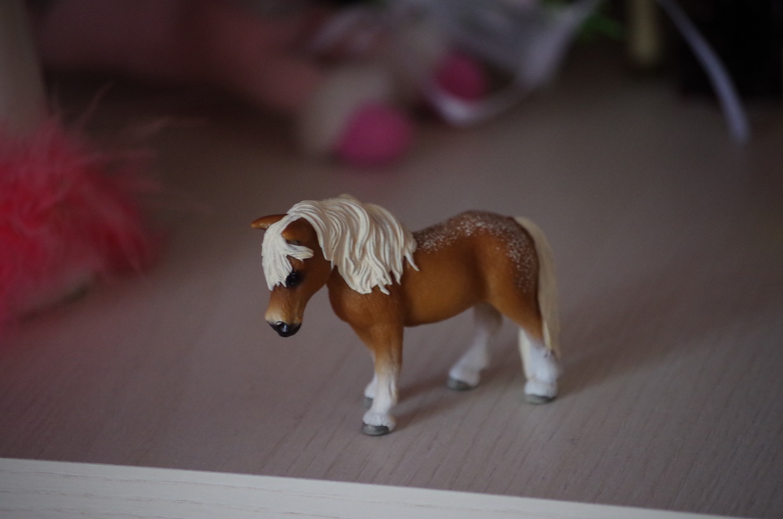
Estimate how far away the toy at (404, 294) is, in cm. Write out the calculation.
Endpoints: (265, 318), (559, 320)
Real size ~ 9.3 cm
Apparent size = sqrt((559 - 265)**2 + (320 - 318)**2) = 294 px
Focal length ~ 4470 px
Distance = focal length * real size / apparent size = 4470 * 9.3 / 294 = 141.4 cm
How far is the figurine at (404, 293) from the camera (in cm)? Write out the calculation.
Endpoints: (264, 314), (557, 314)
Real size ~ 9.3 cm
Apparent size = 557 - 264 = 293 px
Distance = focal length * real size / apparent size = 4470 * 9.3 / 293 = 141.9 cm
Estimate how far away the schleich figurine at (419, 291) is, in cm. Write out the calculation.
Endpoints: (264, 315), (558, 315)
Real size ~ 9.3 cm
Apparent size = 558 - 264 = 294 px
Distance = focal length * real size / apparent size = 4470 * 9.3 / 294 = 141.4 cm
